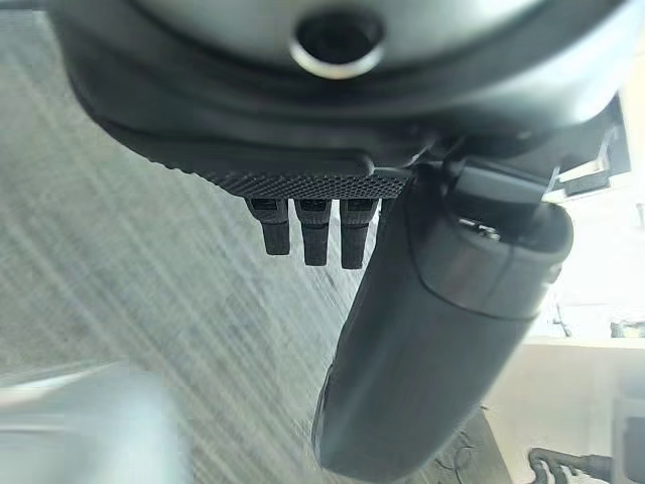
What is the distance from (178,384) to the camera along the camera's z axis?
634 millimetres

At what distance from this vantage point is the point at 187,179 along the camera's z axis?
680mm

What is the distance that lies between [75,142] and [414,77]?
0.714 metres

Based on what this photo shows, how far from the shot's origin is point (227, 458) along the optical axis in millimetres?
692

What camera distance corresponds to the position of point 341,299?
101.4 centimetres

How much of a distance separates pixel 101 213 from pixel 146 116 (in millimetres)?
652

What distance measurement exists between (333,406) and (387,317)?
1.32 inches

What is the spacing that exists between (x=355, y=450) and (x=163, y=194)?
2.282 ft

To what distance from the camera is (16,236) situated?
48.0 centimetres

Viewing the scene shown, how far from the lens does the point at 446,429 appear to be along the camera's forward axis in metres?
0.074

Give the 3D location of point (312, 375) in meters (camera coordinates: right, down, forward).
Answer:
(-0.070, 0.357, 0.898)

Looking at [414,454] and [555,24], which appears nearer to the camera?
[555,24]

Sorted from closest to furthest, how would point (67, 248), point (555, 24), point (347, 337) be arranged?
1. point (555, 24)
2. point (347, 337)
3. point (67, 248)

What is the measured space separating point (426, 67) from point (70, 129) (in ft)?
2.368

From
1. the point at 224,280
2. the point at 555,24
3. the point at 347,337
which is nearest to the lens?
the point at 555,24

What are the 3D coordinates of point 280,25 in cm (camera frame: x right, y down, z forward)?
(-0.8, -3.1, 4.1)

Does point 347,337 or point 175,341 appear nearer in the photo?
point 347,337

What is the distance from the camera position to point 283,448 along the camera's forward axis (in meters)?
0.802

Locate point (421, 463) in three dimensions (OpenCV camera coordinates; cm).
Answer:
(2.2, 5.5, 8.1)

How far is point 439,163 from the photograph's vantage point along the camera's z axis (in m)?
0.060

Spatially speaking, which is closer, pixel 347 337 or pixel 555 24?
pixel 555 24

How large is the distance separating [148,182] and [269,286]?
0.363 metres

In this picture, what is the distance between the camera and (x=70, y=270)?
0.525 metres
